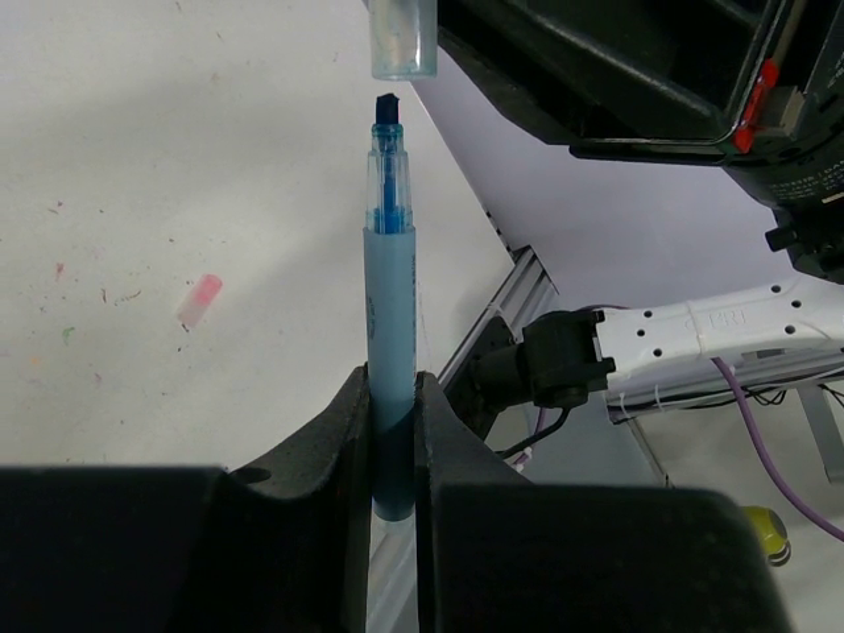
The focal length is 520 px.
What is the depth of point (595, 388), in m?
0.476
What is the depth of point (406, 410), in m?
0.118
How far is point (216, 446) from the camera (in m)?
0.339
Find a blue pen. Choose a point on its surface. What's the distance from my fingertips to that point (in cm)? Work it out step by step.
Where the fingertips would meet: at (399, 381), depth ≈ 14.9 cm
Blue pen: at (388, 234), depth ≈ 10.1 cm
Forward = object depth − fingertip depth = 10.1 − 14.9 = -4.8 cm
Right of the fingertips ≈ 0.0 cm
Down from the fingertips ≈ -3.4 cm
Total distance = √(forward² + right² + down²) = √((-4.8)² + 0.0² + (-3.4)²) = 5.9 cm
